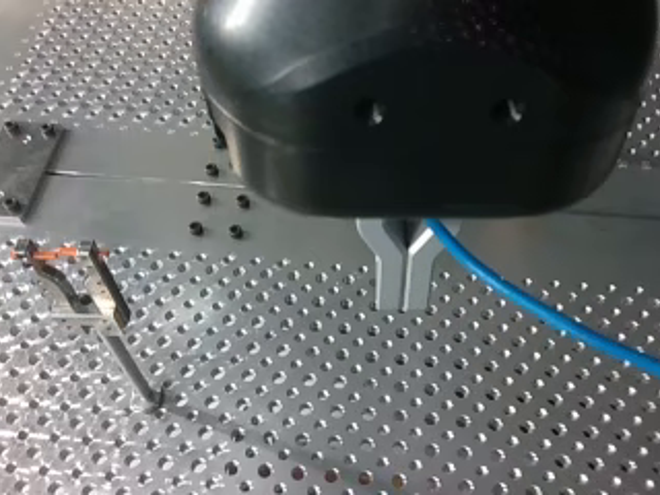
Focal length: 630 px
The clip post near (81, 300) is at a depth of 30.5 cm.
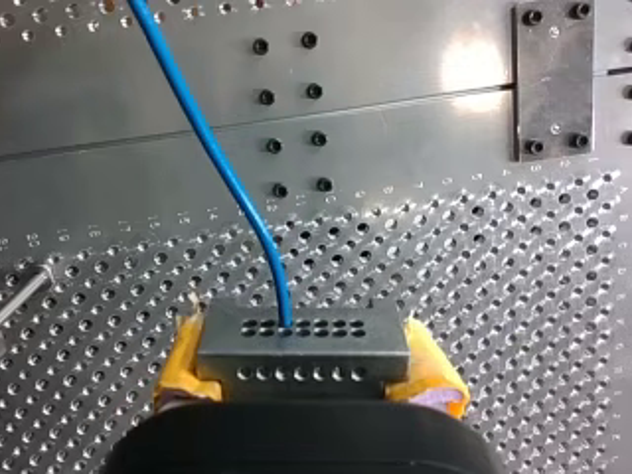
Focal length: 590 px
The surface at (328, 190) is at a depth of 39.7 cm.
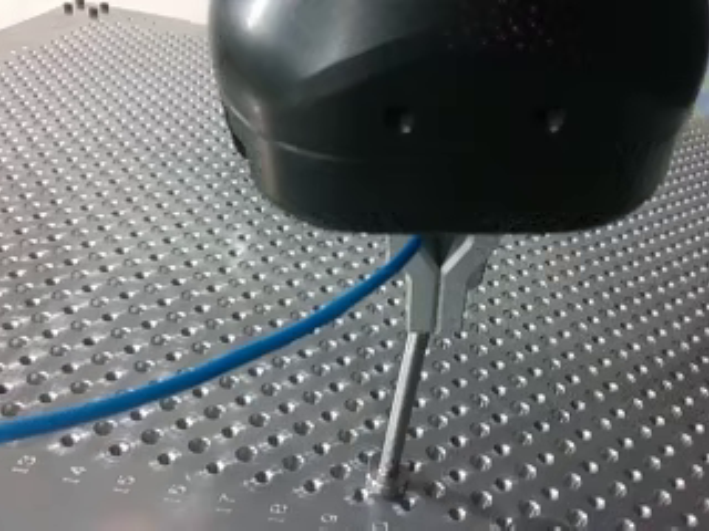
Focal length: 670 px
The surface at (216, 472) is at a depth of 27.8 cm.
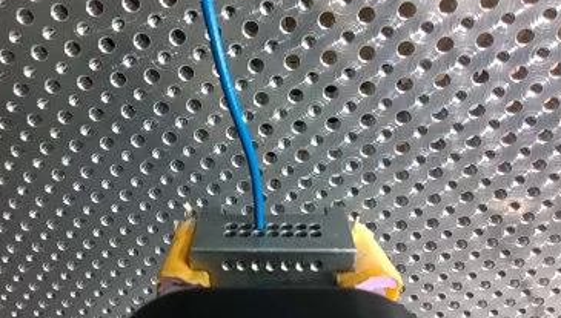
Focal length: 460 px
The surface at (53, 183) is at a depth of 30.5 cm.
